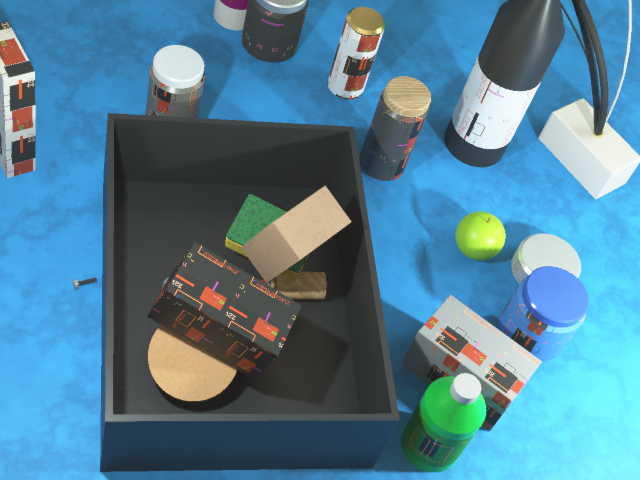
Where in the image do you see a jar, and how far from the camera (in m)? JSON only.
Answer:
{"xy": [395, 128], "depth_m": 1.416}

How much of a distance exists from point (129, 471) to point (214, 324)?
185mm

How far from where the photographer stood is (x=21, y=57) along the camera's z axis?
1268mm

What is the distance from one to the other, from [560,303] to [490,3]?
2.057ft

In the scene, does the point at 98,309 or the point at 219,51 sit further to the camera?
the point at 219,51

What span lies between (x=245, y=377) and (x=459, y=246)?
0.34 metres

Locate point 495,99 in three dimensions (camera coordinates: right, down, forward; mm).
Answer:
(227, -182, 1450)

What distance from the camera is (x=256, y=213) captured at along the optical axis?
1.32 metres

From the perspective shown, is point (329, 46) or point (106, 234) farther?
point (329, 46)

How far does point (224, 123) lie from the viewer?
1.35 meters

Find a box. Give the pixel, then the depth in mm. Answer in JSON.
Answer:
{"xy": [225, 311], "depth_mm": 1175}

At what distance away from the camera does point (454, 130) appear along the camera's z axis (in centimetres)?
153.6

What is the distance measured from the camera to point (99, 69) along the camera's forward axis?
1.52 metres

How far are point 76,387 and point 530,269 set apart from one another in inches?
22.83

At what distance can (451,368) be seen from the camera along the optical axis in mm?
1285

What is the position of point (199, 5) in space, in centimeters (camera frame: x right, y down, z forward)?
(-17.5, -34.1, 163.2)

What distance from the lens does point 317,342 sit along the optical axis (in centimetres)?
133.5

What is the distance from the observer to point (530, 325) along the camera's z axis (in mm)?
1330
